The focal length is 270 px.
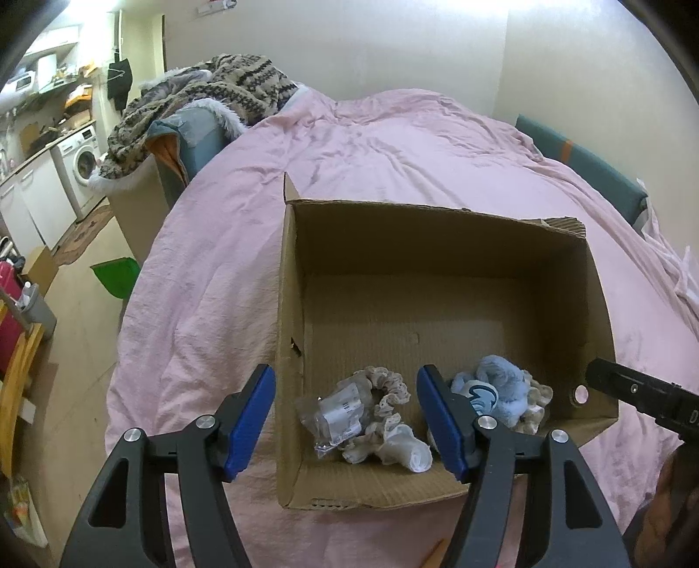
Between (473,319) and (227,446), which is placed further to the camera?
(473,319)

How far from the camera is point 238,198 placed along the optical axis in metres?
0.401

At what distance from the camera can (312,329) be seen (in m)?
0.244

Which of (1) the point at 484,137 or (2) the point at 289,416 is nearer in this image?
(2) the point at 289,416

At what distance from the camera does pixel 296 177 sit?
497 mm

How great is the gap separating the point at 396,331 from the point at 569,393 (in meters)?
0.211

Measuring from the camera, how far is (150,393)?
0.220 meters

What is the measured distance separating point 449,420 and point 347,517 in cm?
15.8

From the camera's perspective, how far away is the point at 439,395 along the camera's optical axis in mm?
91

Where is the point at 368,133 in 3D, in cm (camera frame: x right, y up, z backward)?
(8.8, 63.7, -91.2)

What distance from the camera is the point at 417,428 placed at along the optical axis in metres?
0.211

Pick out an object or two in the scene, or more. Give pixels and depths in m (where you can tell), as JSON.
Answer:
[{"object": "rumpled pink duvet", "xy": [393, 144], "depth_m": 0.822}, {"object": "white front-loading washing machine", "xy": [81, 164]}]

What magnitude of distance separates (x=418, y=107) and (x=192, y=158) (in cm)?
123.7

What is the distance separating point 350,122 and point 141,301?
118.9 centimetres

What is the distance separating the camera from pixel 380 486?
0.441ft

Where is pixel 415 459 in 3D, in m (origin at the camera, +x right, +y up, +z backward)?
(0.047, -0.111, -0.155)

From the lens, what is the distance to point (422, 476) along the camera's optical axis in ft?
0.477

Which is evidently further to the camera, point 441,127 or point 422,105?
point 422,105
